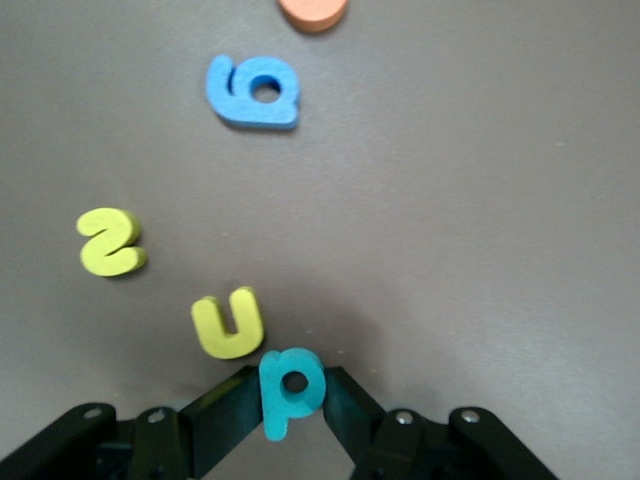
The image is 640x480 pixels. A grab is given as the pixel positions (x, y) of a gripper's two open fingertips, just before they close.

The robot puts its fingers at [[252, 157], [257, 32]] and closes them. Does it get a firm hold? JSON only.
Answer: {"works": true}

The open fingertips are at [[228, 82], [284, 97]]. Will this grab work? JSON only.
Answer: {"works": false, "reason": "too_narrow"}

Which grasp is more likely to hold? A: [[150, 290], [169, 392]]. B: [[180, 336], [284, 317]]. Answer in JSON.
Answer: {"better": "B", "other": "misses"}

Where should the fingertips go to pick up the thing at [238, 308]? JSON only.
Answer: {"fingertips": [[174, 337], [290, 313]]}

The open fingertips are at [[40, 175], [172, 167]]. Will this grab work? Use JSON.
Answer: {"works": false, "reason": "misses"}

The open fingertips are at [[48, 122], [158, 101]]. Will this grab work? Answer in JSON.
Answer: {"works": false, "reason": "misses"}

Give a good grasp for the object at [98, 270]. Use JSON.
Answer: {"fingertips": [[62, 251], [170, 233]]}

